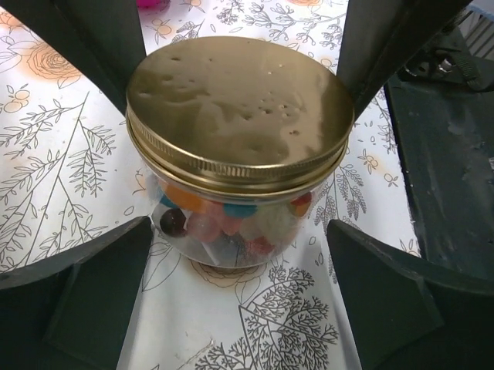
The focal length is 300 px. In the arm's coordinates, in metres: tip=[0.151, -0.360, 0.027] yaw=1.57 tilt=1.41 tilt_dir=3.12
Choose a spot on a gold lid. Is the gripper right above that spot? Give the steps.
Gold lid: at (234, 116)
Spot straight below the gripper: (238, 224)
Error right in the image ~ -0.010 m
Error up in the image ~ 0.011 m
Image right, in the arm's axes = (cos(yaw), sin(yaw)) = (cos(1.57), sin(1.57)) = (0.001, 1.000)
Image up, in the arm's axes = (-sin(yaw), cos(yaw)) = (-1.000, 0.001)
Move = error right * image right + error up * image up = -0.010 * (0.001, 1.000) + 0.011 * (-1.000, 0.001) = (-0.011, -0.010) m
New position = tip + move = (0.151, -0.360) + (-0.011, -0.010) = (0.140, -0.370) m
Distance to move = sqrt((-0.011)**2 + (-0.010)**2) = 0.015 m
Lined up (within 0.02 m)? 0.015 < 0.02, so yes
